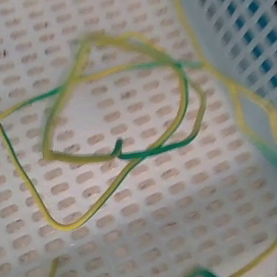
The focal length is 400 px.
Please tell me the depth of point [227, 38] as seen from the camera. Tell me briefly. Close to 24.4 centimeters.
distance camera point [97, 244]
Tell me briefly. 22.1 centimeters.
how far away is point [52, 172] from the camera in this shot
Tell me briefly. 23.0 centimeters or so.
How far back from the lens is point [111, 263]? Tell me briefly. Looks like 21.9 centimeters.
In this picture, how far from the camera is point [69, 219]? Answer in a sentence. Point [69, 219] sits about 22.3 centimeters away.
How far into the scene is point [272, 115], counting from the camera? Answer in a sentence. I'd estimate 23.9 centimeters.
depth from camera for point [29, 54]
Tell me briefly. Depth: 25.1 centimeters.
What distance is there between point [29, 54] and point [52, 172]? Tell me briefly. approx 7.8 centimeters
